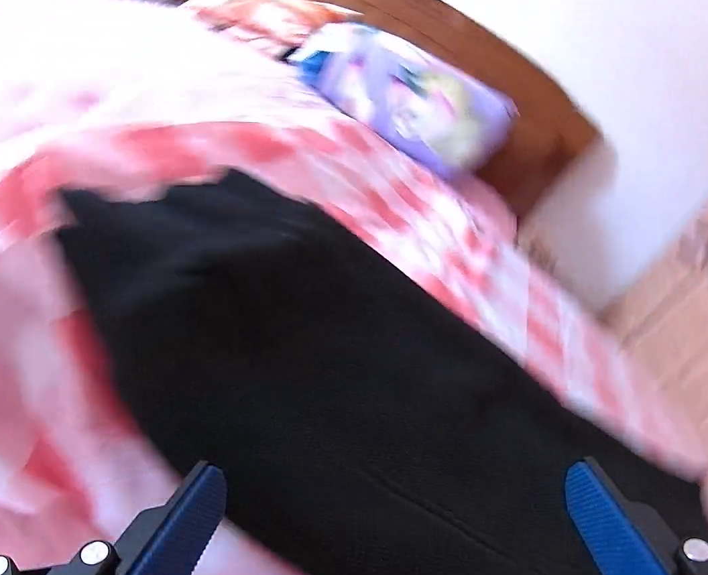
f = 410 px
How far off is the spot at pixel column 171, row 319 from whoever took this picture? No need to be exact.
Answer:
138mm.
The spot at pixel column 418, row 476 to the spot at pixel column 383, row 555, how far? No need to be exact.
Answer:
46mm.
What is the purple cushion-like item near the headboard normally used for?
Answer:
Resting the head on.
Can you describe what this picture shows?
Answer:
A blurry, tilted view of a bed with red, pink and white bedding, a dark piece of fabric spread across it, and two blue-padded gripper fingers at the bottom edge.
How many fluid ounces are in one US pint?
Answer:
There are 16 US fluid ounces in one US pint.
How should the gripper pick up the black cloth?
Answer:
Pinch a raised fold and lift gently.
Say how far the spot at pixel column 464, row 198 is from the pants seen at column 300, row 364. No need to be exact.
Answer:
1195mm.
